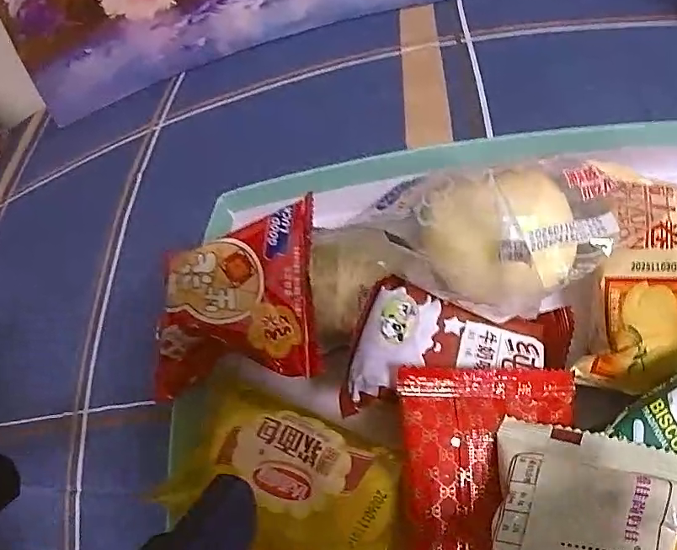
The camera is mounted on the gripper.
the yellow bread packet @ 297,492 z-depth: 15 centimetres
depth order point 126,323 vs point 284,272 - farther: point 126,323
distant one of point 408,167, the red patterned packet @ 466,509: point 408,167
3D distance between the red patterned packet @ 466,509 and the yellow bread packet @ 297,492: 5 centimetres
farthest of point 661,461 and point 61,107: point 61,107
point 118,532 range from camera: 22 centimetres
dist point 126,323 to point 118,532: 12 centimetres
